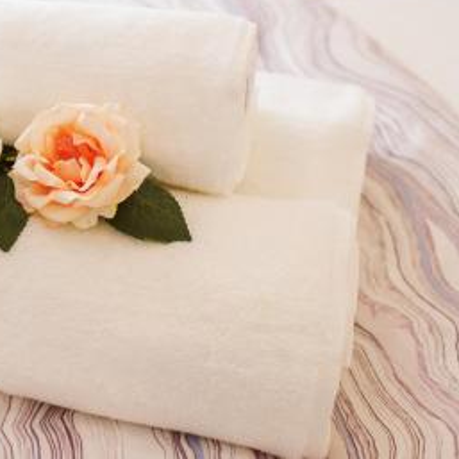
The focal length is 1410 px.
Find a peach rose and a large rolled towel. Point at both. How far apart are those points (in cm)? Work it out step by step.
Peach rose: at (77, 163), depth ≈ 80.9 cm
Large rolled towel: at (49, 295), depth ≈ 79.4 cm
Offset in the image plane ≈ 7.6 cm
Depth offset = 80.9 - 79.4 = 1.5 cm
Distance = sqrt(offset in the image plane^2 + depth offset^2) = sqrt(7.6^2 + 1.5^2) = 7.7 cm
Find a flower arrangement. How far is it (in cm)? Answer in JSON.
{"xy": [18, 175], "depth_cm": 82.4}
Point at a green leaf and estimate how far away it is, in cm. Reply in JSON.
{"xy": [0, 202], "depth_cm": 82.2}
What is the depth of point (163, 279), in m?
0.787
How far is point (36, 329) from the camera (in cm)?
79.3
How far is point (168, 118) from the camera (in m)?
0.819
